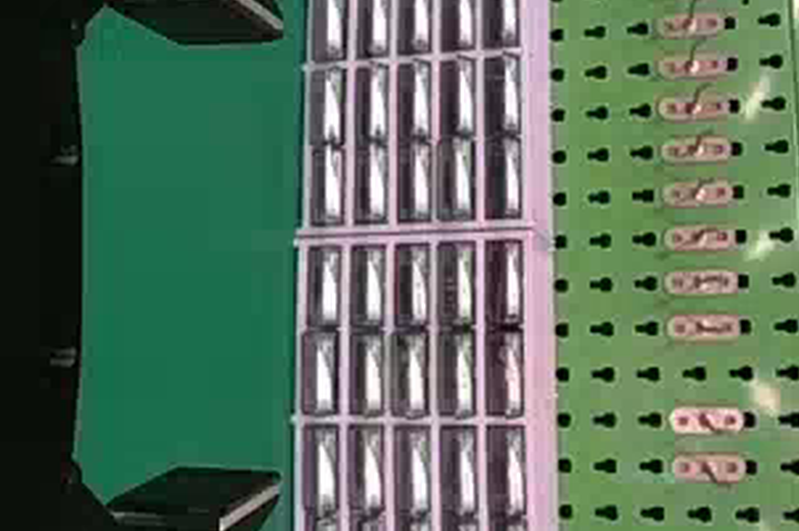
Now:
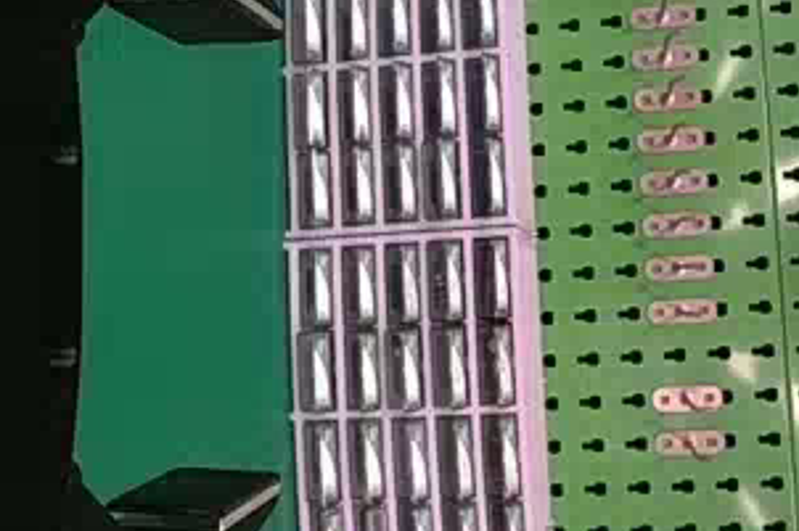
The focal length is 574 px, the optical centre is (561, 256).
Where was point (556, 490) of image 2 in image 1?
[565, 511]
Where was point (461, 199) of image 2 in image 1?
[475, 200]
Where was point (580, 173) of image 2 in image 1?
[601, 181]
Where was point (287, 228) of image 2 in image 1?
[298, 225]
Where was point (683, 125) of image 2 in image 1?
[709, 135]
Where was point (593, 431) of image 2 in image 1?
[606, 451]
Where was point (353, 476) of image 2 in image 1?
[351, 485]
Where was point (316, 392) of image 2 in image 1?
[318, 394]
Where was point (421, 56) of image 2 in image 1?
[441, 55]
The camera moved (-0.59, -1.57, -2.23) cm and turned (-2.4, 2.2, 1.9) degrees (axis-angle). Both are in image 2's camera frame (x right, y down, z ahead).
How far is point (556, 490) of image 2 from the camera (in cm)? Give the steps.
Same point in image 1: (565, 511)
Lens distortion: small
With the camera's turn undone = (565, 511) rotated by (2.4, -2.2, -1.9) degrees = (551, 483)
Shift in y = 483 - 490 = -7 px, too small to triangulate
Depth ~ 66.1 cm
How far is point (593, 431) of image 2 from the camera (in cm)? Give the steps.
Same point in image 1: (606, 451)
Lens distortion: small
With the camera's turn undone = (606, 451) rotated by (2.4, -2.2, -1.9) degrees = (589, 423)
Shift in y = 423 - 431 = -8 px, too small to triangulate
Depth ~ 65.7 cm
